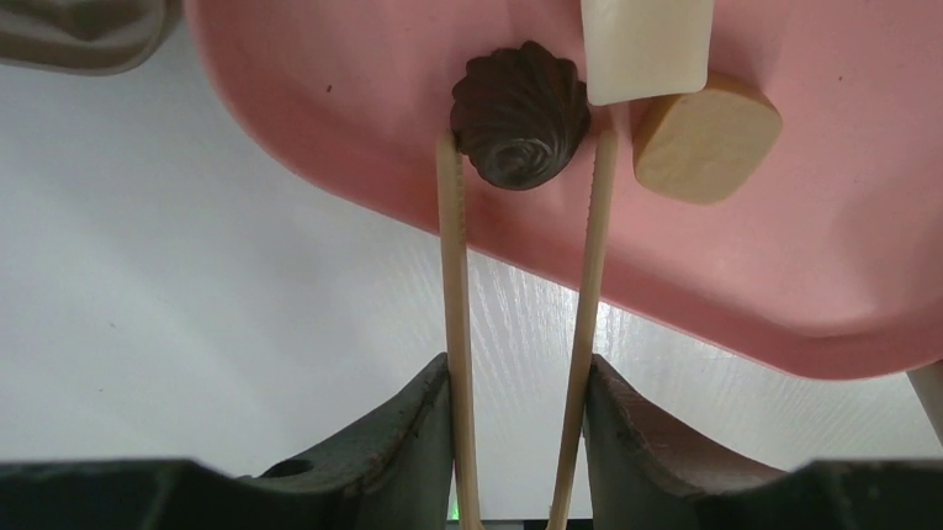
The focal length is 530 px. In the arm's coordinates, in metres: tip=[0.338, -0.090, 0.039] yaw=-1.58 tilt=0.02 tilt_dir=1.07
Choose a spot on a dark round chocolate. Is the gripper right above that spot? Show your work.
Dark round chocolate: at (520, 116)
Where the gripper would land: (521, 285)
Gap right in the image ~ 0.001 m
Gap up in the image ~ 0.068 m
Image right, in the arm's axes = (cos(yaw), sin(yaw)) = (cos(-1.58), sin(-1.58)) = (-0.009, -1.000)
Image up, in the arm's axes = (-sin(yaw), cos(yaw)) = (1.000, -0.009)
Move = gap right * image right + gap up * image up = 0.001 * (-0.009, -1.000) + 0.068 * (1.000, -0.009) = (0.068, -0.002) m
Target = tip + move = (0.338, -0.090) + (0.068, -0.002) = (0.406, -0.092) m
Length of the move = sqrt(0.068**2 + (-0.002)**2) = 0.068 m
Lined up (within 0.02 m)? 0.068 >= 0.02, so no
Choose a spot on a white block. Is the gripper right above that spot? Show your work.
White block: at (647, 36)
Where the gripper would land: (521, 285)
Gap right in the image ~ 0.022 m
Gap up in the image ~ 0.086 m
Image right, in the arm's axes = (cos(yaw), sin(yaw)) = (cos(-1.58), sin(-1.58)) = (-0.009, -1.000)
Image up, in the arm's axes = (-sin(yaw), cos(yaw)) = (1.000, -0.009)
Move = gap right * image right + gap up * image up = 0.022 * (-0.009, -1.000) + 0.086 * (1.000, -0.009) = (0.086, -0.023) m
Target = tip + move = (0.338, -0.090) + (0.086, -0.023) = (0.424, -0.113) m
Length of the move = sqrt(0.086**2 + (-0.023)**2) = 0.089 m
Lined up (within 0.02 m)? 0.089 >= 0.02, so no
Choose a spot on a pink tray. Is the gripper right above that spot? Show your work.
Pink tray: at (862, 265)
Where the gripper would land: (521, 285)
Gap right in the image ~ 0.100 m
Gap up in the image ~ 0.013 m
Image right, in the arm's axes = (cos(yaw), sin(yaw)) = (cos(-1.58), sin(-1.58)) = (-0.009, -1.000)
Image up, in the arm's axes = (-sin(yaw), cos(yaw)) = (1.000, -0.009)
Move = gap right * image right + gap up * image up = 0.100 * (-0.009, -1.000) + 0.013 * (1.000, -0.009) = (0.012, -0.100) m
Target = tip + move = (0.338, -0.090) + (0.012, -0.100) = (0.350, -0.190) m
Length of the move = sqrt(0.012**2 + (-0.100)**2) = 0.101 m
Lined up (within 0.02 m)? 0.101 >= 0.02, so no
